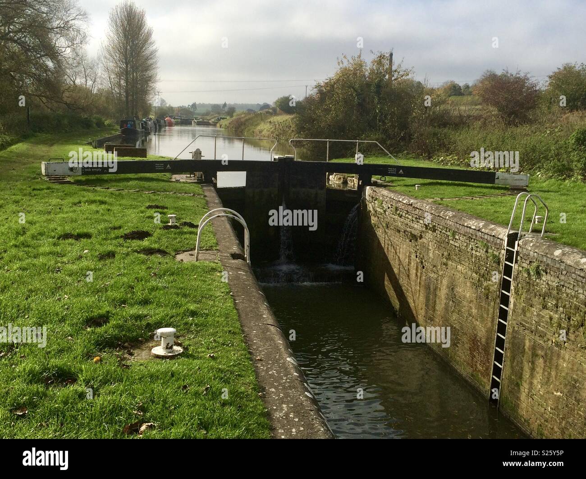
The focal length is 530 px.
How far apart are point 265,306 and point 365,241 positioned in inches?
346

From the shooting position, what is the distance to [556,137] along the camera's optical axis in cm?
1786

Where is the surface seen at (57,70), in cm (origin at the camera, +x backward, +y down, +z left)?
(-2631, -839, 1168)

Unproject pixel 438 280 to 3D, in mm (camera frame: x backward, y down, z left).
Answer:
(-10281, 799, -2825)

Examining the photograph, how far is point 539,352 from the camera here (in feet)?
23.3

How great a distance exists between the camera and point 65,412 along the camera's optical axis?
3.65m

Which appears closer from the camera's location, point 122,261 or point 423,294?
point 122,261

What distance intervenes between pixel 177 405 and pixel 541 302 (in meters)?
5.33

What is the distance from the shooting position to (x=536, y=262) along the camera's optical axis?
730 centimetres

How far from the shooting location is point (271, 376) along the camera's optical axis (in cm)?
461

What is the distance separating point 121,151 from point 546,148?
1509 centimetres

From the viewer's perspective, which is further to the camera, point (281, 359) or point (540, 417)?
point (540, 417)

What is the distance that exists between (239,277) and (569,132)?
50.2 feet

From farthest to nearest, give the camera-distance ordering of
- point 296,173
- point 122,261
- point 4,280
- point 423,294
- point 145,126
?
point 145,126
point 296,173
point 423,294
point 122,261
point 4,280

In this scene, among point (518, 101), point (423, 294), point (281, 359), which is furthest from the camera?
point (518, 101)

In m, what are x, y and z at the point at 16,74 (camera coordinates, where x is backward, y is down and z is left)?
(-23.66, -7.34, 12.35)

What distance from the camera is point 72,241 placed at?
26.8 ft

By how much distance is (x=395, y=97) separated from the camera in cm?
2852

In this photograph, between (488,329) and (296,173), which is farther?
(296,173)

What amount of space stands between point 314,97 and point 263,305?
26.2 metres

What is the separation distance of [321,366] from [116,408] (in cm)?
602

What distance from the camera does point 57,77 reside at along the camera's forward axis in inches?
1054

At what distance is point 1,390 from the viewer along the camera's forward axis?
384cm
